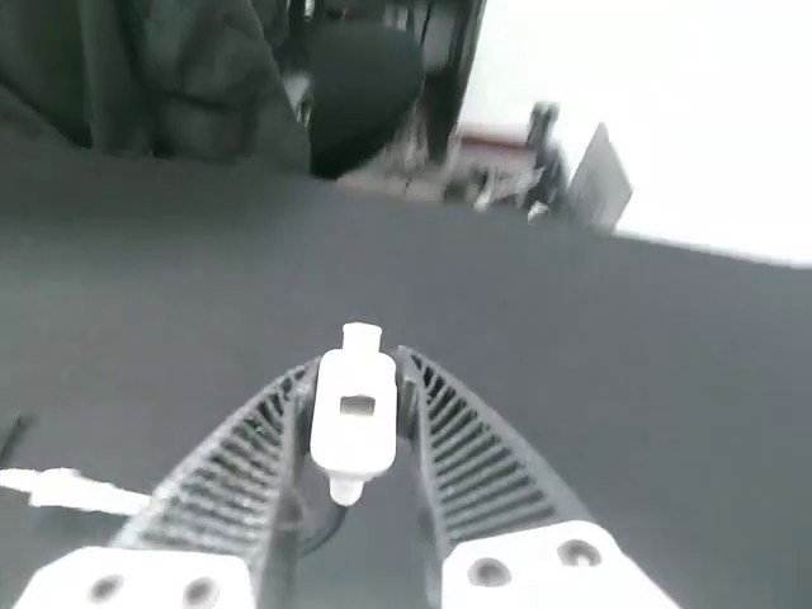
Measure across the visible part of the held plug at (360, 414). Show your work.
Real size ≈ 1.7 cm
Opposite edges: (313, 411), (397, 417)
Size in the image = √((397 - 313)² + (417 - 411)²) = 84 px
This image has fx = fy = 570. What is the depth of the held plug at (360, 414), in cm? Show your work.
Depth = focal length × real size / size in the image = 570 × 1.7 / 84 = 11.5 cm
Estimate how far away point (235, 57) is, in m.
0.40
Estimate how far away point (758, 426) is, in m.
0.32
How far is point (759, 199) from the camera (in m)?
1.42
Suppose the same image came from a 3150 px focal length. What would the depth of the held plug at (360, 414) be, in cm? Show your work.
Depth = focal length × real size / size in the image = 3150 × 1.7 / 84 = 63.8 cm
